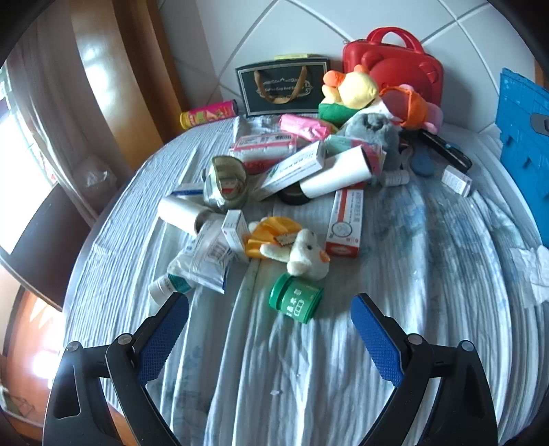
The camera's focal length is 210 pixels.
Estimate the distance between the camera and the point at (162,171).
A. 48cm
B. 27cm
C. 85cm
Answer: A
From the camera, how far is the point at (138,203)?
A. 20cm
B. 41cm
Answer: B
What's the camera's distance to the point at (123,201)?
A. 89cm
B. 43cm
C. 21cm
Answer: B
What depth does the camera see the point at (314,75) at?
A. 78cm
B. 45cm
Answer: B
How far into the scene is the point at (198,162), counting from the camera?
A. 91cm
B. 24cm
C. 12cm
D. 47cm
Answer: D
